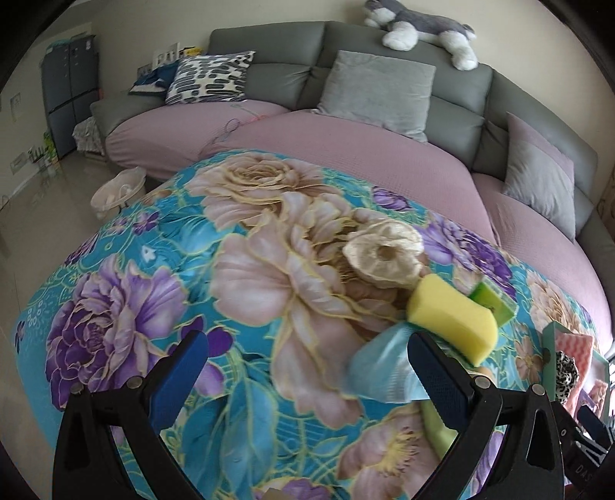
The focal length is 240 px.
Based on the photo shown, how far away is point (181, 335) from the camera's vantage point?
18.6 cm

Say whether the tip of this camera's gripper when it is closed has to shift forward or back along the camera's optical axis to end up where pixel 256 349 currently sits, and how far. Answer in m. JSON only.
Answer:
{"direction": "forward", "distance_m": 0.062}

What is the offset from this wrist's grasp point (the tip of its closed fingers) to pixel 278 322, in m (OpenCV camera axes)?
(-0.026, 0.018, 0.082)

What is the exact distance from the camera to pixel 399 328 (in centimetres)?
19.3

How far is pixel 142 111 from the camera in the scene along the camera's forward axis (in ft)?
2.560

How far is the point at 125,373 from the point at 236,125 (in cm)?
67.3

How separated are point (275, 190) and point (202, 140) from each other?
1.435 ft

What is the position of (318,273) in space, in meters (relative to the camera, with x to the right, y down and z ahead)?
(0.013, 0.009, 0.251)

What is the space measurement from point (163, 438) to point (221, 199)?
29.4 centimetres

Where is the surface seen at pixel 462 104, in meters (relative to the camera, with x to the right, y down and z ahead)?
(0.645, -0.661, 0.641)

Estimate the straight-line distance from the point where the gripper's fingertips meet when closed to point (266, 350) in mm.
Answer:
82

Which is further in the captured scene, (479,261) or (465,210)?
(465,210)

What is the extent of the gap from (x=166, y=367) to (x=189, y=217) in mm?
244

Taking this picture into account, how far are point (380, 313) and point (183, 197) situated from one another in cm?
30.8

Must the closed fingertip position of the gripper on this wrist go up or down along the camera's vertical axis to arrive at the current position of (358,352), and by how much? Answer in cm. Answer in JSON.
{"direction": "down", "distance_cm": 4.0}

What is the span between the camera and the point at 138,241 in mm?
244

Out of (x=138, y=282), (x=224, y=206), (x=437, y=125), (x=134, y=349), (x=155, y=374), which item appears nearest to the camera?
(x=155, y=374)

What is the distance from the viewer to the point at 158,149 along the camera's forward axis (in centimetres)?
61.6

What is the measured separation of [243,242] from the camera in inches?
10.23

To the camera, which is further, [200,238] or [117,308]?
[200,238]

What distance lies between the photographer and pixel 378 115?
0.642 metres

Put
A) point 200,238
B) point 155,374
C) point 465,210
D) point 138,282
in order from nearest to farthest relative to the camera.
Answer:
point 155,374 → point 138,282 → point 200,238 → point 465,210

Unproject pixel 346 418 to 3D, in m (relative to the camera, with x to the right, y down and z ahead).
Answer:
(0.033, 0.126, 0.163)

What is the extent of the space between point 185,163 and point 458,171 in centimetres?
82.5

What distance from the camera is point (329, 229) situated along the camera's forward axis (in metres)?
0.296

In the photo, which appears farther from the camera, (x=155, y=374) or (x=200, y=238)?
(x=200, y=238)

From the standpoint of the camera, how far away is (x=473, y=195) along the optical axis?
476 millimetres
